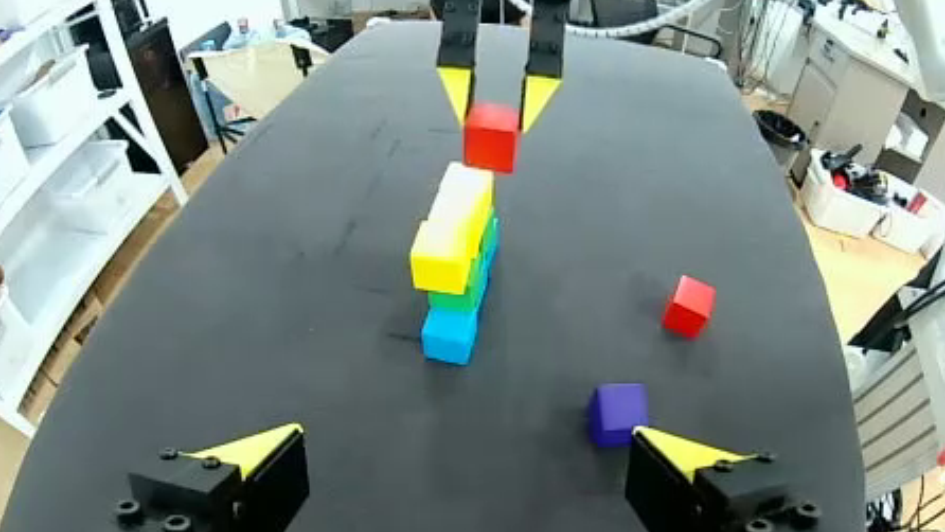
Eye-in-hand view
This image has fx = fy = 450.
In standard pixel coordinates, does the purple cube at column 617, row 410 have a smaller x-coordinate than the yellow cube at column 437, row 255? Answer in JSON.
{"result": "no"}
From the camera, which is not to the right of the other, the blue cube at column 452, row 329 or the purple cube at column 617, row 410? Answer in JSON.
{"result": "the blue cube"}
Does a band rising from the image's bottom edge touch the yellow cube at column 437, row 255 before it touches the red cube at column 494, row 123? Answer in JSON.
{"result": "yes"}
